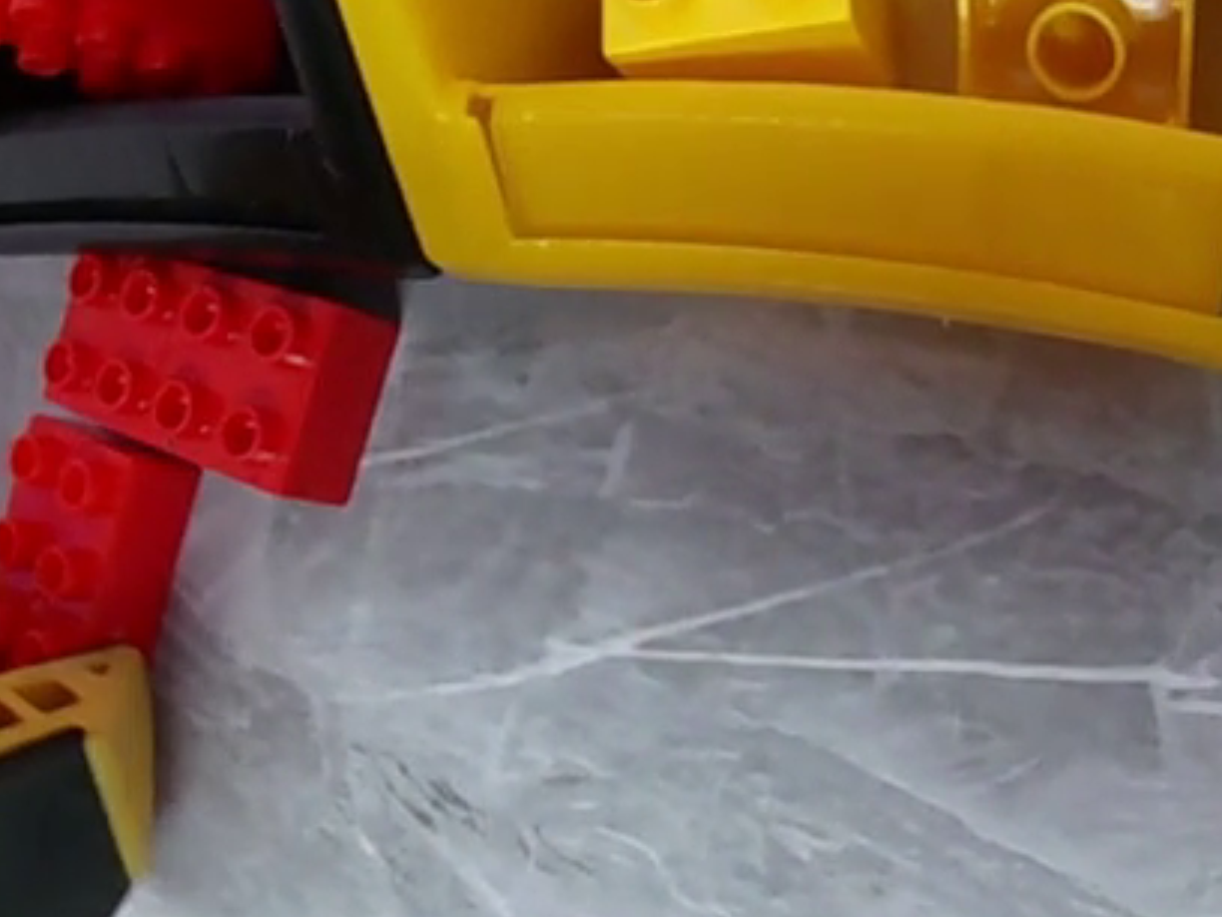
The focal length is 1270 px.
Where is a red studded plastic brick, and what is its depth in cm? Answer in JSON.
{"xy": [250, 379], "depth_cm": 19.8}
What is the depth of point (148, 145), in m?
0.181
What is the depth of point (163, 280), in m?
0.204
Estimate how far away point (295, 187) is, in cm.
17.4
